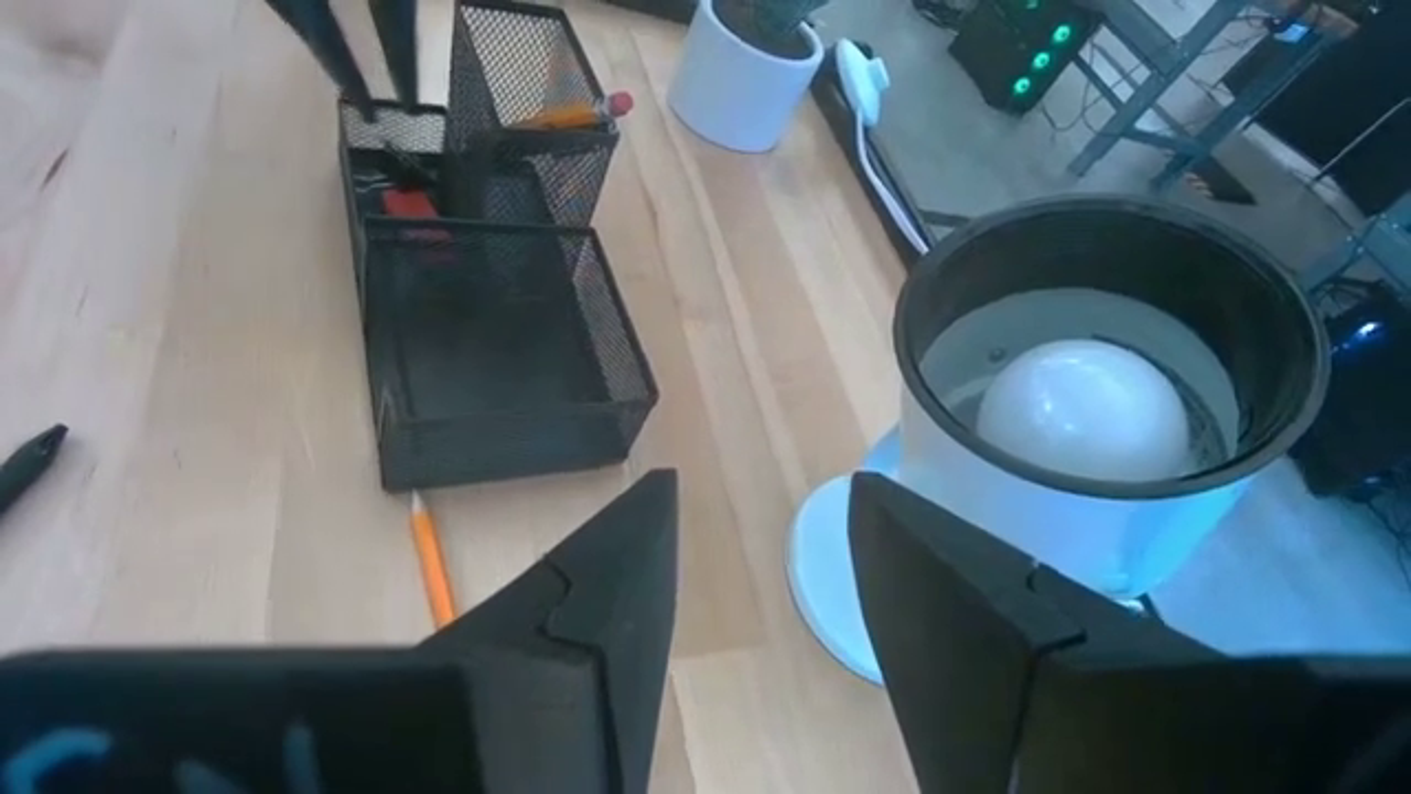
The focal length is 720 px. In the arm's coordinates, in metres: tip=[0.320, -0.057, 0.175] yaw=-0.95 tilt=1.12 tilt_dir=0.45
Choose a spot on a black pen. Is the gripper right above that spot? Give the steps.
Black pen: pixel (36, 453)
Where the gripper would land: below the picture
Error right in the picture ≈ -0.188 m
Error up in the picture ≈ 0.086 m
Picture right, in the arm's axes = (cos(yaw), sin(yaw)) = (cos(-0.95), sin(-0.95)) = (0.582, -0.813)
Picture up, in the arm's axes = (-sin(yaw), cos(yaw)) = (0.813, 0.582)
Move = error right × picture right + error up × picture up = -0.188 × (0.582, -0.813) + 0.086 × (0.813, 0.582) = (-0.039, 0.203) m
Goal = tip + move = (0.320, -0.057) + (-0.039, 0.203) = (0.281, 0.146) m
Length of the move = √((-0.039)² + 0.203²) = 0.207 m
Lined up (within 0.02 m)? 0.207 ≥ 0.02, so no
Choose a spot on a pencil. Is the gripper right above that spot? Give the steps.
Pencil: pixel (424, 530)
Where the gripper would land: below the picture
Error right in the picture ≈ -0.061 m
Error up in the picture ≈ 0.088 m
Picture right, in the arm's axes = (cos(yaw), sin(yaw)) = (cos(-0.95), sin(-0.95)) = (0.582, -0.813)
Picture up, in the arm's axes = (-sin(yaw), cos(yaw)) = (0.813, 0.582)
Move = error right × picture right + error up × picture up = -0.061 × (0.582, -0.813) + 0.088 × (0.813, 0.582) = (0.036, 0.101) m
Goal = tip + move = (0.320, -0.057) + (0.036, 0.101) = (0.356, 0.044) m
Length of the move = √(0.036² + 0.101²) = 0.107 m
Lined up (within 0.02 m)? 0.107 ≥ 0.02, so no
